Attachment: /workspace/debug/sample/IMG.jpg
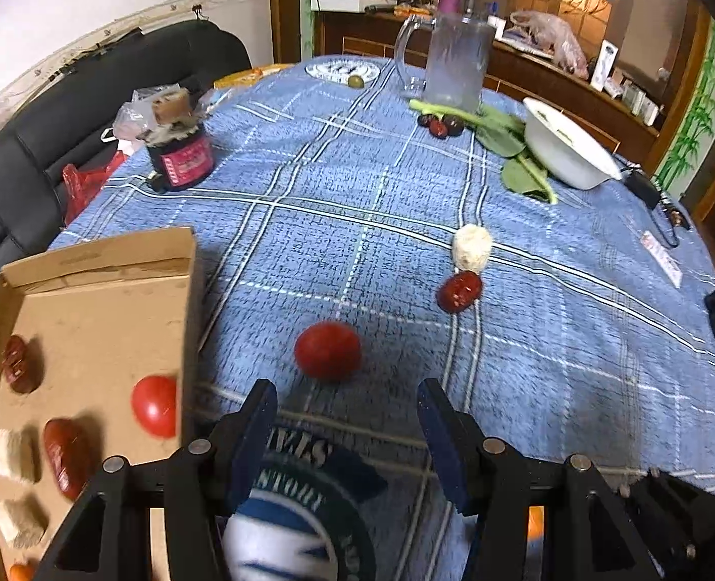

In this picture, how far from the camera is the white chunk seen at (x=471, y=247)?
Close to 19.7 cm.

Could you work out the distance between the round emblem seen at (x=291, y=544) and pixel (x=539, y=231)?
~28.5 cm

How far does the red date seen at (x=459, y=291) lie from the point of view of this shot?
The red date seen at (x=459, y=291) sits about 17.9 cm away.

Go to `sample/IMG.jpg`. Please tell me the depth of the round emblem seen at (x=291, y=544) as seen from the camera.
About 10.7 cm.

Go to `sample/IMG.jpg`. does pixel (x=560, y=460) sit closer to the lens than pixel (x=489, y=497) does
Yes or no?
no

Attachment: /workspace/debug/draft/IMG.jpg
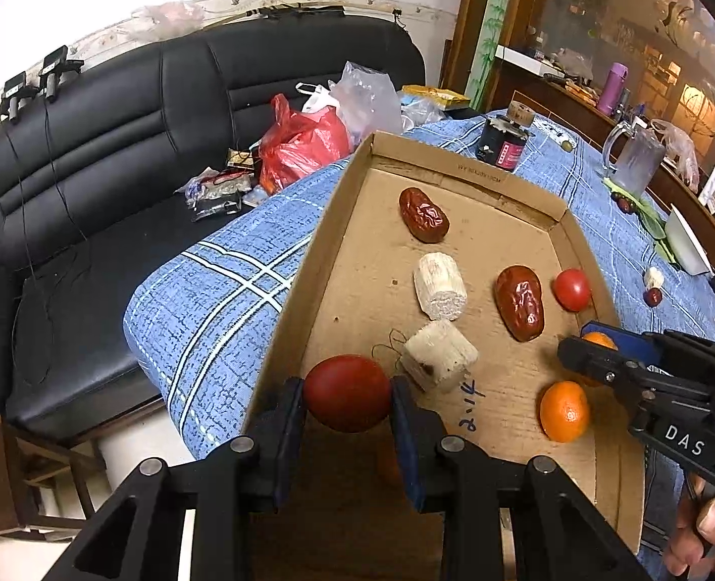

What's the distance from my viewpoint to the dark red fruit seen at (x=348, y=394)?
About 10.1 cm from the camera.

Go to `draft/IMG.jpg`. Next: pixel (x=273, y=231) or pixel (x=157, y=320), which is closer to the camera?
Pixel (x=157, y=320) is the nearer one.

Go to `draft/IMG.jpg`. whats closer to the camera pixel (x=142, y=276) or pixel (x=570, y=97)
Pixel (x=142, y=276) is closest.

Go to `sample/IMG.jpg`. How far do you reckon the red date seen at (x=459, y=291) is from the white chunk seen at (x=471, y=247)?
3.8 cm

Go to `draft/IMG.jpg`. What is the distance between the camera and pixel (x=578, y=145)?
Looks like 50.5 cm.

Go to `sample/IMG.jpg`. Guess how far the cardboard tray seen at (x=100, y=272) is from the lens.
About 16.5 cm from the camera.

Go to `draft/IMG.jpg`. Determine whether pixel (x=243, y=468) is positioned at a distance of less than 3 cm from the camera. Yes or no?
no

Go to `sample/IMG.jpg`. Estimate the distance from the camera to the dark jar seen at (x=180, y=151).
21.5 cm or so.

